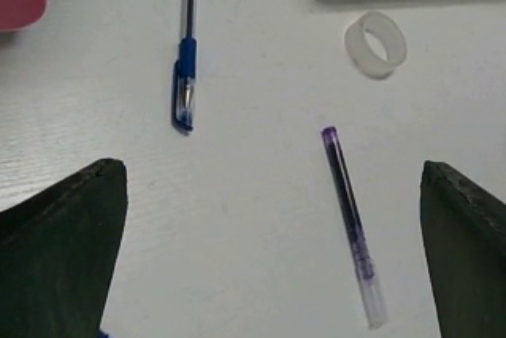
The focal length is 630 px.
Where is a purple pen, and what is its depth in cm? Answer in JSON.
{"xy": [373, 300], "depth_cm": 42.9}
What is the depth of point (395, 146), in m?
0.500
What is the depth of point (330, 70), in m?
0.494
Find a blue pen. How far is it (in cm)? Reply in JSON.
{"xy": [183, 97], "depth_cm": 40.3}
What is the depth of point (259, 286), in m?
0.388
